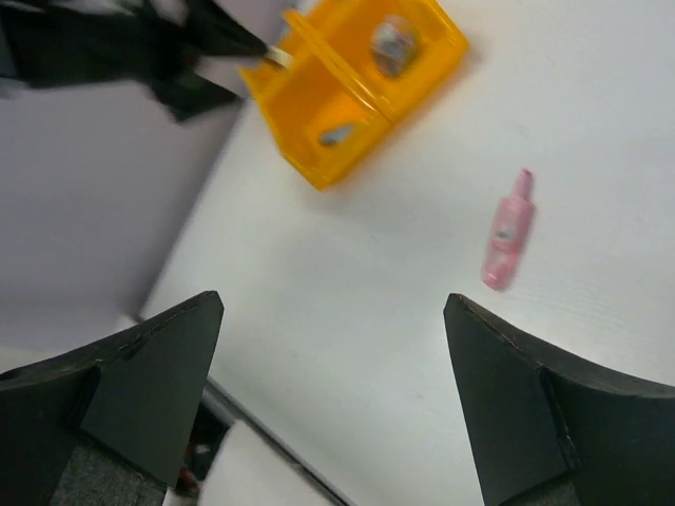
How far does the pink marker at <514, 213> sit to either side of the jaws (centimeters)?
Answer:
15.1 centimeters right
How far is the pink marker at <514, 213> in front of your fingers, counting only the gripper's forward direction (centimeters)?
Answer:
17.7 centimeters
